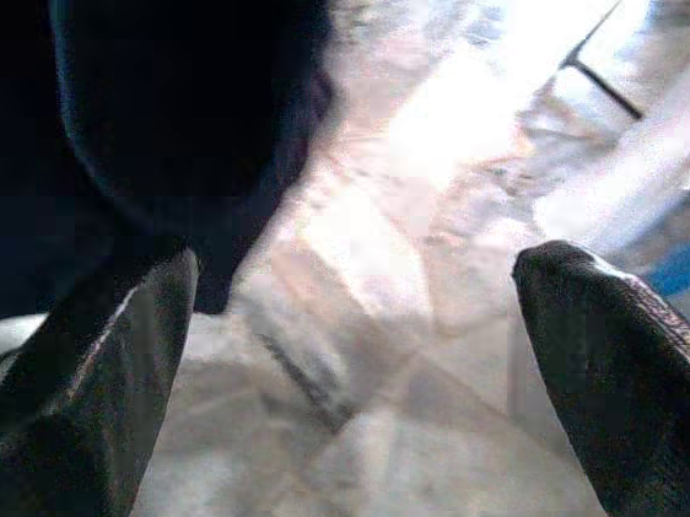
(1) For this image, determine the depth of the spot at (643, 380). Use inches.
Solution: about 2.5 inches
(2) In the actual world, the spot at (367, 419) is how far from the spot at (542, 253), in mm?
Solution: about 719 millimeters
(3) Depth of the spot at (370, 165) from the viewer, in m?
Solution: about 0.950 meters
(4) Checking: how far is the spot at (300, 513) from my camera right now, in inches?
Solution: about 27.2 inches
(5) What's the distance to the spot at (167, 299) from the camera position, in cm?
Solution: about 8.6 centimeters
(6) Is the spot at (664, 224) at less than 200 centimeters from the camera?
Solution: yes
